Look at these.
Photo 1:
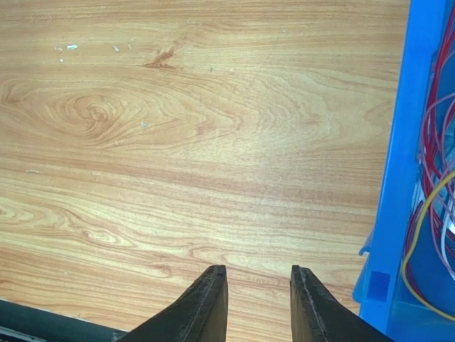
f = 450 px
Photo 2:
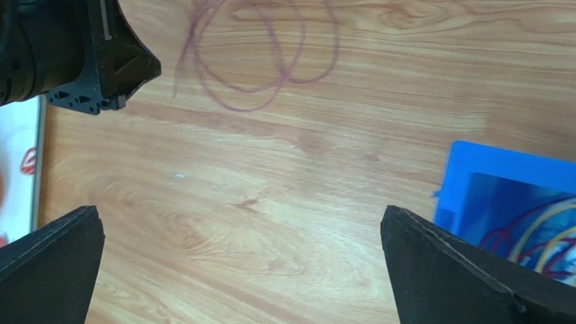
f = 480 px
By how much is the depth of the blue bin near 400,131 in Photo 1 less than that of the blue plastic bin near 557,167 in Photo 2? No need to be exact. 37 mm
